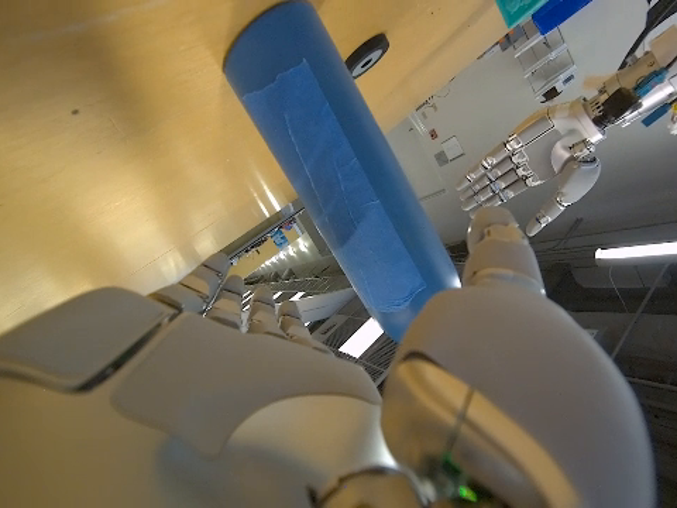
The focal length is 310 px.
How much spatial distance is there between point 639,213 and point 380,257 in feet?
16.131

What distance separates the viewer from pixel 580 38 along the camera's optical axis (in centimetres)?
332.2

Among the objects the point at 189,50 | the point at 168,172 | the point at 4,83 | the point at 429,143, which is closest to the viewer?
the point at 4,83

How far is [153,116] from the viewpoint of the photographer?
19.0cm

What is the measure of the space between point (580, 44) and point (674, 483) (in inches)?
146.36

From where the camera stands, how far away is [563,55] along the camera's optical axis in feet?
11.347

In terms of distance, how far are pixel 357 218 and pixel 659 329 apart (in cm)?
324.1

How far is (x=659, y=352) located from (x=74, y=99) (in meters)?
3.349

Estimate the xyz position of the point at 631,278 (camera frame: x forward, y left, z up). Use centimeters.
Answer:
(362.3, -330.1, -26.2)

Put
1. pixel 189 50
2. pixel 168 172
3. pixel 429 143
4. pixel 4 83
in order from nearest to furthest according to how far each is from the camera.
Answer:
1. pixel 4 83
2. pixel 189 50
3. pixel 168 172
4. pixel 429 143

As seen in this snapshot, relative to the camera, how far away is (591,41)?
327.9cm

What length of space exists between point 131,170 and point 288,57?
0.150 meters

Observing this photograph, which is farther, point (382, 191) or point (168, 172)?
point (168, 172)

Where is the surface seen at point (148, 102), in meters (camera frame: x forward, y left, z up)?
(0.176, 0.107, 0.079)

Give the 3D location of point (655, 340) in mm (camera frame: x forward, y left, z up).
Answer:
(2348, -2320, -591)

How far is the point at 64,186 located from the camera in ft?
0.648

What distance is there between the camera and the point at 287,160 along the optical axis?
0.622ft

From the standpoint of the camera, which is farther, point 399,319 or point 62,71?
point 399,319

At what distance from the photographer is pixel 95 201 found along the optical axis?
243 mm

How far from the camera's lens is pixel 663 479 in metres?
2.441

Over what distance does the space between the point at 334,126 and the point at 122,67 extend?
10.4cm

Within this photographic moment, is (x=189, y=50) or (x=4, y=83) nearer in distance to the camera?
(x=4, y=83)

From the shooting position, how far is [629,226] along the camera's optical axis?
3.835 meters
